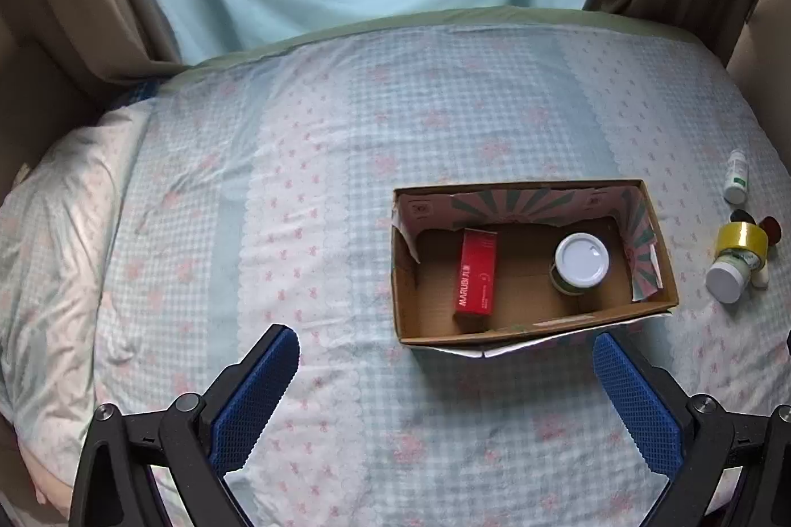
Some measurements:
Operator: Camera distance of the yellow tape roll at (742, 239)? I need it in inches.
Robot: 15.1 in
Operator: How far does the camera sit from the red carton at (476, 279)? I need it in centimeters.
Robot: 41.1 cm
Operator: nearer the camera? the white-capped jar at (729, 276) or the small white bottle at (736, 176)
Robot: the white-capped jar
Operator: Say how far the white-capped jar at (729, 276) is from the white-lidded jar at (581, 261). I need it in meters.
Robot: 0.252 m
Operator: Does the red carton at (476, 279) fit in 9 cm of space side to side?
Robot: yep
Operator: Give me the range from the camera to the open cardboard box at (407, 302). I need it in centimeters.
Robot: 38.2 cm
